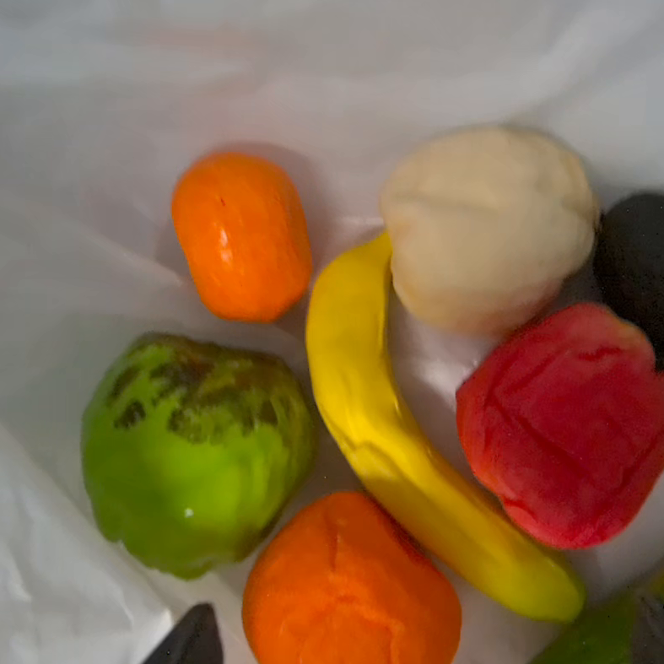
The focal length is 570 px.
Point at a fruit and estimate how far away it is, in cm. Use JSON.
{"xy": [197, 418], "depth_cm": 19.2}
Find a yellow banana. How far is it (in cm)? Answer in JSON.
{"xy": [429, 496], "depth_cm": 20.9}
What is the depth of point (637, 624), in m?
0.094
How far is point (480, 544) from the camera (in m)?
0.207
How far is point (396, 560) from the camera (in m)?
0.191
